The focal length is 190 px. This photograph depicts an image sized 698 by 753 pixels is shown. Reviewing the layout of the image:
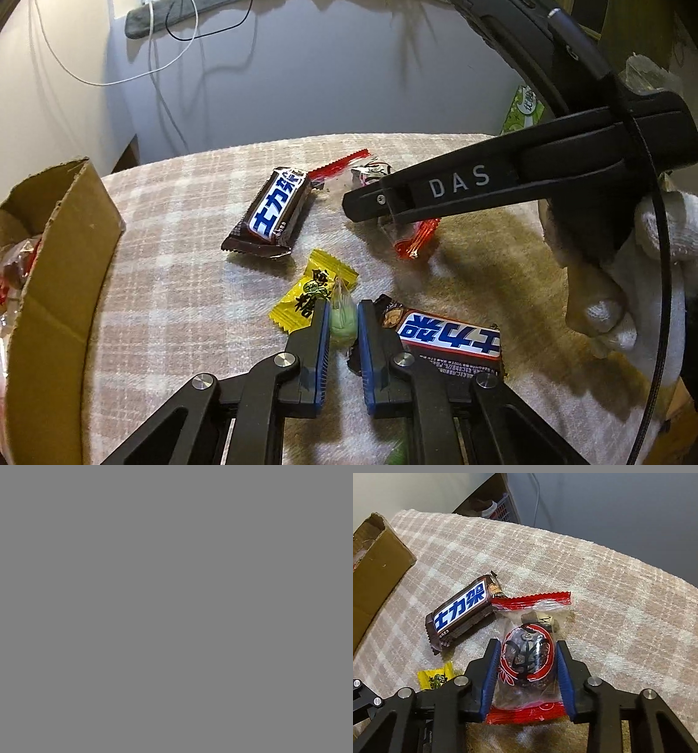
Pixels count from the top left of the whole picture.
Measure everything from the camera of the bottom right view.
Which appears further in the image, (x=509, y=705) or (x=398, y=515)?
(x=398, y=515)

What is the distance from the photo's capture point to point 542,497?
0.597 m

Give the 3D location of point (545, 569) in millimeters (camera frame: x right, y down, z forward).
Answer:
(17, -36, 157)

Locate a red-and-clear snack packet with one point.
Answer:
(527, 661)

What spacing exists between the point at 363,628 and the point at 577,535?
0.737m

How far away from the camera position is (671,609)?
117 millimetres

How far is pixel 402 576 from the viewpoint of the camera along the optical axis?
204mm

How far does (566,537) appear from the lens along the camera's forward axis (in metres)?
0.169

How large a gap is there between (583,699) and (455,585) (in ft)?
0.496

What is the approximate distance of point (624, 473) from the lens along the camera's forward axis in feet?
1.155

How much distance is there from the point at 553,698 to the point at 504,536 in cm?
15.7

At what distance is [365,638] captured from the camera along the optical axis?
0.601 ft

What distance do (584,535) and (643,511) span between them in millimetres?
275

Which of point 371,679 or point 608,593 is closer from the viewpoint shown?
point 608,593

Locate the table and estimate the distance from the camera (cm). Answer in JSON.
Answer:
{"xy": [631, 618], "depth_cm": 12.4}

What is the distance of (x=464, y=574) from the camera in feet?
0.581

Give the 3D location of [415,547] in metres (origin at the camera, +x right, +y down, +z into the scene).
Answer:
(-0.153, -0.088, 0.221)

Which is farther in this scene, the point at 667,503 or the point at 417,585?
the point at 667,503

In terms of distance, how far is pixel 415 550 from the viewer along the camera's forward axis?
21.8cm
